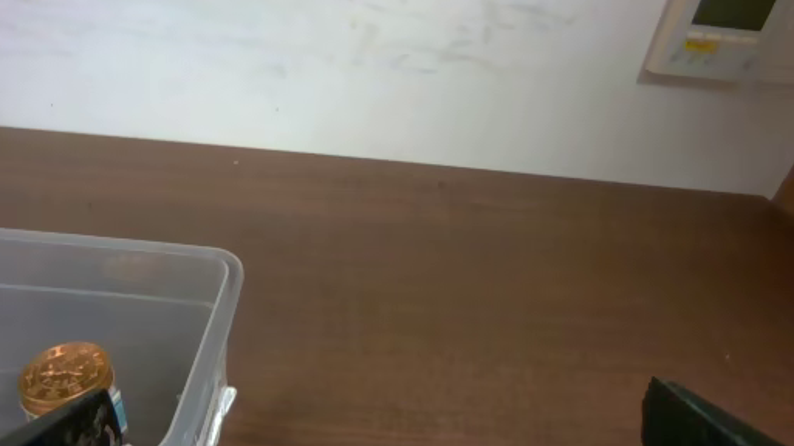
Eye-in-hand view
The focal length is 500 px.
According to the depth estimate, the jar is 23.8 cm from the camera.
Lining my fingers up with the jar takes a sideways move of 13.8 cm to the left.
